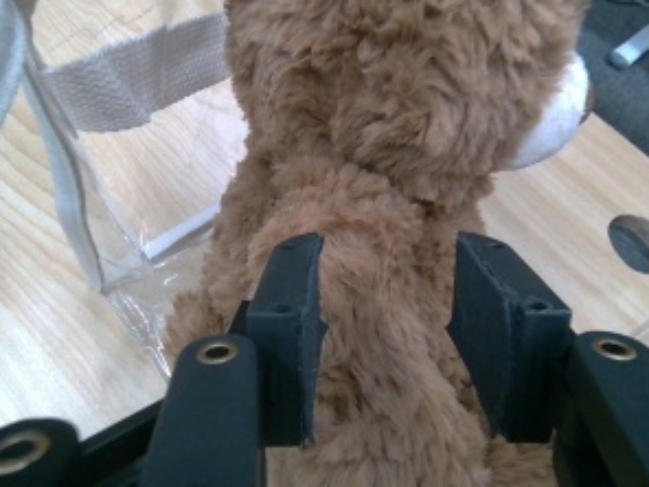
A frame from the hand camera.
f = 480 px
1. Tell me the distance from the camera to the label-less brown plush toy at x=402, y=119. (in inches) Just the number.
4.5
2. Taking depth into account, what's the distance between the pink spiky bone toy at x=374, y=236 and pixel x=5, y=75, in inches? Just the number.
pink spiky bone toy not visible
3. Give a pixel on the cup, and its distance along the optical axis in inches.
no cup in this image
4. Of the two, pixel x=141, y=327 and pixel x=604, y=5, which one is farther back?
pixel x=604, y=5
